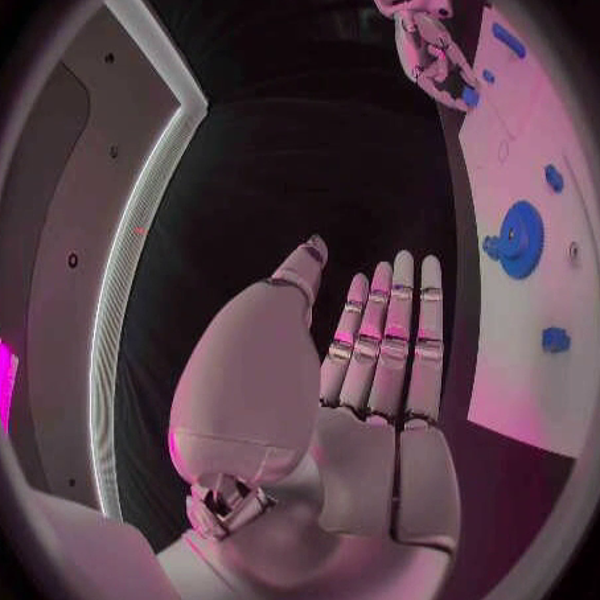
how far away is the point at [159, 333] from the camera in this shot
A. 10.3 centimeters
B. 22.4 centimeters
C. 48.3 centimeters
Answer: C
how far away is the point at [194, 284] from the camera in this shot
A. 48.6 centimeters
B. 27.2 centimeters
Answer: A
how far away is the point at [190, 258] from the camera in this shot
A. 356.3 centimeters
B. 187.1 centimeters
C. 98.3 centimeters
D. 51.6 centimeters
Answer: D
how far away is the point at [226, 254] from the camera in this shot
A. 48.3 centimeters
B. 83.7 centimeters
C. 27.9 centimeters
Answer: A
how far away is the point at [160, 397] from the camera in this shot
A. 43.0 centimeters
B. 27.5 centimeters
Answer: A
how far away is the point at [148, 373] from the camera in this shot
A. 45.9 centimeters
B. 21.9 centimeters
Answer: A
